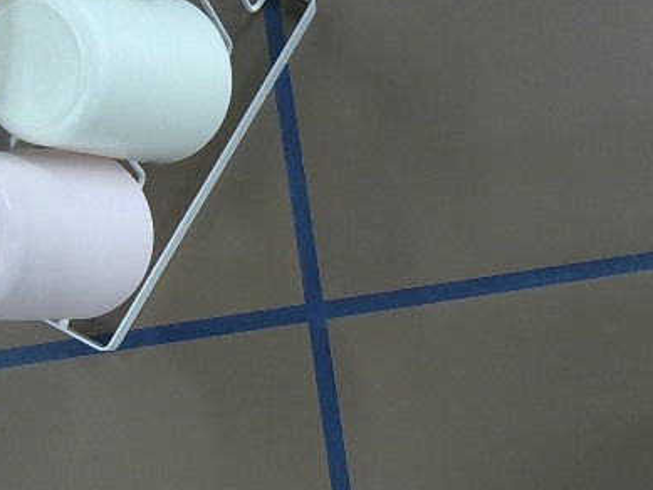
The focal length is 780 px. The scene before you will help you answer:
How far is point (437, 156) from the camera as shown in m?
0.434

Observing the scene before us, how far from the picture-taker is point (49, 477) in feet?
1.362

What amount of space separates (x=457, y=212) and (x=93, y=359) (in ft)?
0.699

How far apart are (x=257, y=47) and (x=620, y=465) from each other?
30.3cm

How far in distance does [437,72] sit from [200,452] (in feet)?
0.806

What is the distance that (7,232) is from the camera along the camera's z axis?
0.270 m

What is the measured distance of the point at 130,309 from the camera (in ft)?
1.376

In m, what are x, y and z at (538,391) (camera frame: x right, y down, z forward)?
(0.113, 0.079, 0.413)

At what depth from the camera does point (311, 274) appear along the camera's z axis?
0.427 m

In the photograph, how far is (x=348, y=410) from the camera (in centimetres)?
41.5

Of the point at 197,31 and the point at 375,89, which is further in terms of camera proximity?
the point at 375,89

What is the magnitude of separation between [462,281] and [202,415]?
158 mm

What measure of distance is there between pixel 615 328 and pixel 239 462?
21.4 cm

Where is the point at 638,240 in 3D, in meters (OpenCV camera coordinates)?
(0.171, -0.002, 0.423)

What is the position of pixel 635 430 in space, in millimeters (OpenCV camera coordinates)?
(165, 99, 408)

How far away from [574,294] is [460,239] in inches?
2.71

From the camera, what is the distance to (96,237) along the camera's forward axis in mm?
306

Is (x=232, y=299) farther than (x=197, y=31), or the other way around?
(x=232, y=299)

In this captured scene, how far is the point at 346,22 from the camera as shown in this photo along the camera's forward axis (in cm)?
44.8

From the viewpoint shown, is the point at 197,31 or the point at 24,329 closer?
the point at 197,31

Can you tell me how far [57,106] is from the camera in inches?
11.21
